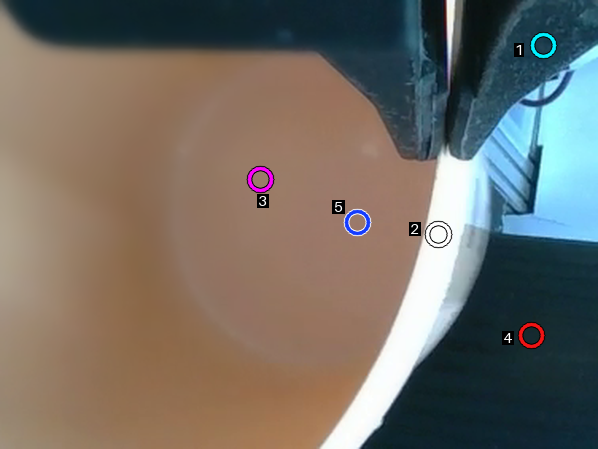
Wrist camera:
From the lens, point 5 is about twenty-one centimetres away.
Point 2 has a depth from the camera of fourteen centimetres.
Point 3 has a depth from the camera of twenty-four centimetres.
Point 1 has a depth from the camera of eight centimetres.
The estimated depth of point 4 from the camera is forty-two centimetres.
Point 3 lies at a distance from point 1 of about sixteen centimetres.
